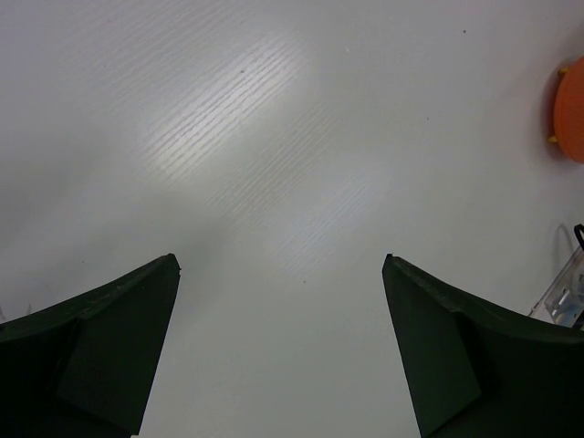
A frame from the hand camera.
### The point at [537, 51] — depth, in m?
0.446

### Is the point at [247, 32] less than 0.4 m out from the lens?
yes

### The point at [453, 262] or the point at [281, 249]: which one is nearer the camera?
point at [281, 249]

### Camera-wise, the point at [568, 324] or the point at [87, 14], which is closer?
point at [87, 14]

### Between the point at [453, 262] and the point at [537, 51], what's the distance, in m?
0.288

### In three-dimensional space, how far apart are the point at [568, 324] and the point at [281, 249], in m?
0.506

